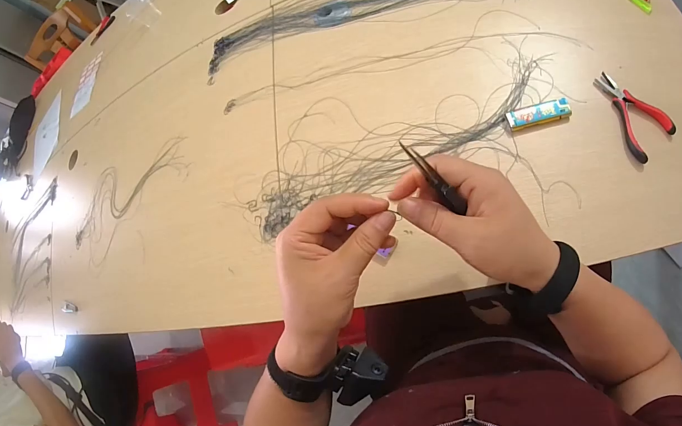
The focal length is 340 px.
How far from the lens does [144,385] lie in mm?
1038

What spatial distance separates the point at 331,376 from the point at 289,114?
310 mm

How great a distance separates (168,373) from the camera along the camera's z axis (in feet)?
3.34

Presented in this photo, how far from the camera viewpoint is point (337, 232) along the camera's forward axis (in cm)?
25.7

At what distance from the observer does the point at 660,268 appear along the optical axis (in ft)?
2.09

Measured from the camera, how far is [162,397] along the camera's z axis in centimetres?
118.9

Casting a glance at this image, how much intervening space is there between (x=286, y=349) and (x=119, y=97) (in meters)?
0.66

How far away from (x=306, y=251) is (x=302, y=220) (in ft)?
0.07

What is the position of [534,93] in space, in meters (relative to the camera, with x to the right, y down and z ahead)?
(0.217, -0.144, 0.330)

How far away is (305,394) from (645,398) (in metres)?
0.30

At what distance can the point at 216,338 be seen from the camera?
68.4 centimetres

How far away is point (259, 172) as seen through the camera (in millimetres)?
410

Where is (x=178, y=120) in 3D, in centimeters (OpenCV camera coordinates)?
(-25.7, -15.2, 48.7)

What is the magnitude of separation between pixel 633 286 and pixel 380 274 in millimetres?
827

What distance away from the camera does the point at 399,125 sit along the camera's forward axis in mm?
372

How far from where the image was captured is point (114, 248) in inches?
19.13

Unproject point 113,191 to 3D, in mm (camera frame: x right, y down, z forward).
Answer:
(-408, -51, 517)
